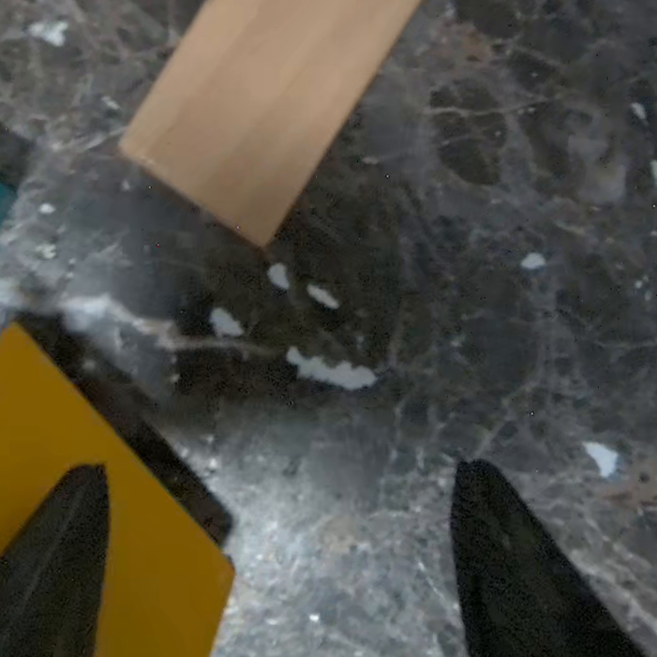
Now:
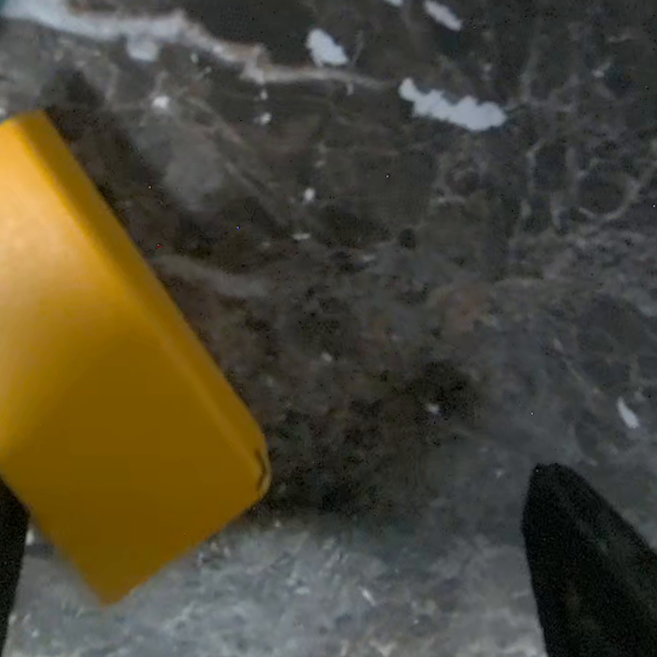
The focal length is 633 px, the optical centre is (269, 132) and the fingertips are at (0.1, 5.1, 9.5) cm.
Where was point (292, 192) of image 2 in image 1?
[196, 437]
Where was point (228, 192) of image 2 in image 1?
[143, 436]
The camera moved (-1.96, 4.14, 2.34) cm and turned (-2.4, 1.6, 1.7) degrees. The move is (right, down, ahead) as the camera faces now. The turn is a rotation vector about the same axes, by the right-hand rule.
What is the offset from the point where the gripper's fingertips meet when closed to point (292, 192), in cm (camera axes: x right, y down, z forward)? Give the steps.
Match in image 1: (196, 437)
Lens distortion: small, but non-square pixels can throw off triangulation
Depth ~ 10.0 cm
Right of the camera = (x - centre x) * depth / focal length = (292 - 269) * 10.0 / 633 = 0.4 cm
Down from the camera = (y - centre y) * depth / focal length = (192 - 132) * 10.0 / 633 = 0.9 cm
From the fingertips = (right, down, depth) - fingertips = (0.4, 0.9, 10.0) - (0.1, 5.1, 9.5) = (0.3, -4.2, 0.5) cm
Between the fingers? no
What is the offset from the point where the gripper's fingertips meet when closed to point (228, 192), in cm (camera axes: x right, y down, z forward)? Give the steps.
Match in image 1: (143, 436)
Lens distortion: small, but non-square pixels can throw off triangulation
Depth ~ 9.9 cm
Right of the camera = (x - centre x) * depth / focal length = (228 - 269) * 9.9 / 633 = -0.6 cm
Down from the camera = (y - centre y) * depth / focal length = (192 - 132) * 9.9 / 633 = 0.9 cm
From the fingertips = (right, down, depth) - fingertips = (-0.6, 0.9, 9.9) - (0.1, 5.1, 9.5) = (-0.7, -4.2, 0.4) cm
Between the fingers? no
